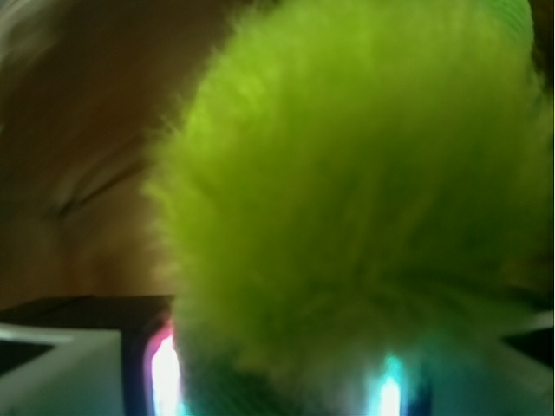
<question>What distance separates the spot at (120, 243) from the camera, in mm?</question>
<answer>about 169 mm</answer>
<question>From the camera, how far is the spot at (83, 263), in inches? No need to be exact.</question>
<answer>about 7 in</answer>
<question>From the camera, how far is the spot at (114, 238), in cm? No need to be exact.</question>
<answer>about 17 cm</answer>
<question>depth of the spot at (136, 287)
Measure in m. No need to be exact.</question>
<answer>about 0.17 m</answer>
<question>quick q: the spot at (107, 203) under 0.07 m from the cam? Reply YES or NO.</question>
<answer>NO</answer>
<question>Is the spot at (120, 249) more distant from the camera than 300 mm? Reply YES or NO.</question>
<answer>NO</answer>
